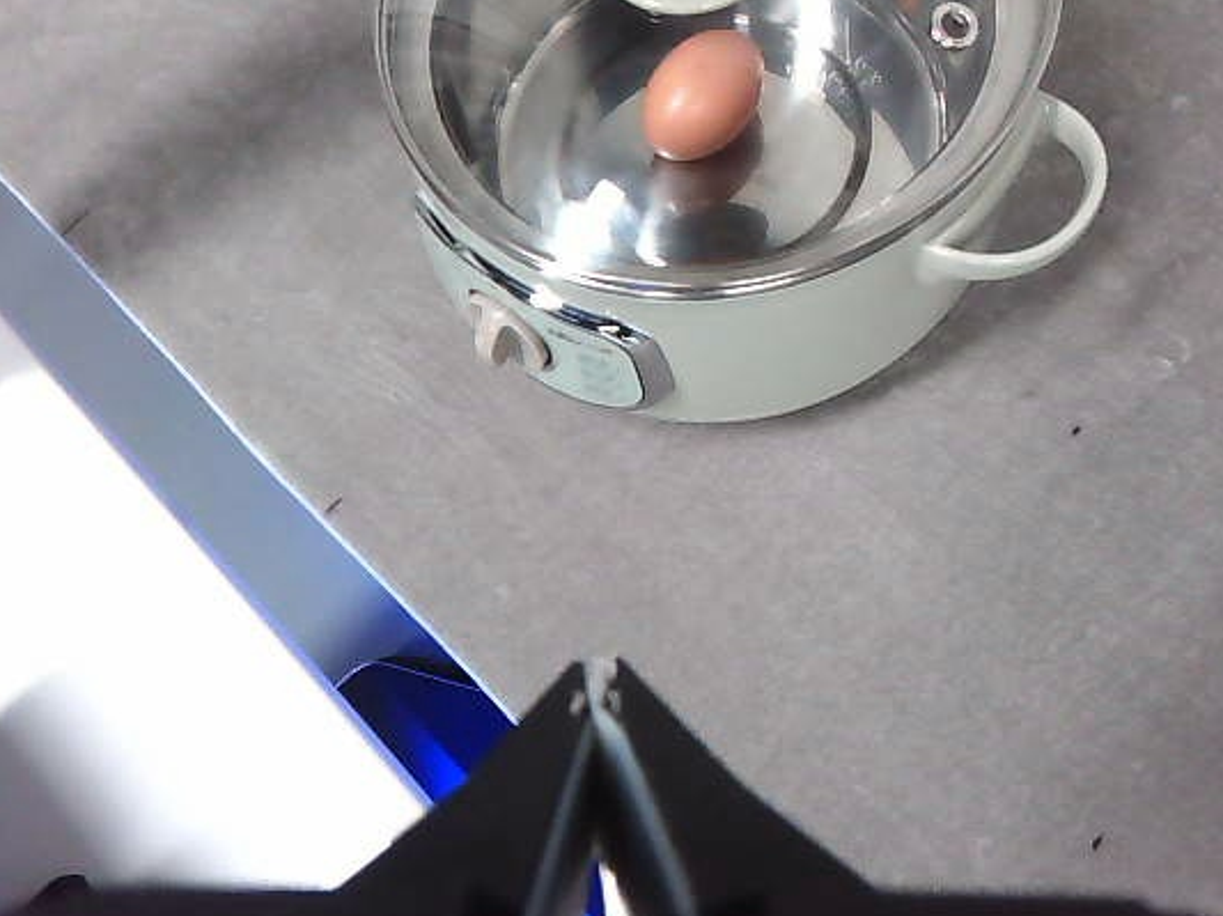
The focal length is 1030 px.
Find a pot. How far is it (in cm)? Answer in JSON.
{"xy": [742, 283], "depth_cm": 33.4}
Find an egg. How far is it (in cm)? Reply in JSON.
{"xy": [700, 102], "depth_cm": 41.7}
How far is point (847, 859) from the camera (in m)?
0.41
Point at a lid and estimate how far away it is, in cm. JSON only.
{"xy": [905, 49], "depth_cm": 40.9}
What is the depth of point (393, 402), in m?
0.49
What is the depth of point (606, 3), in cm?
46.8
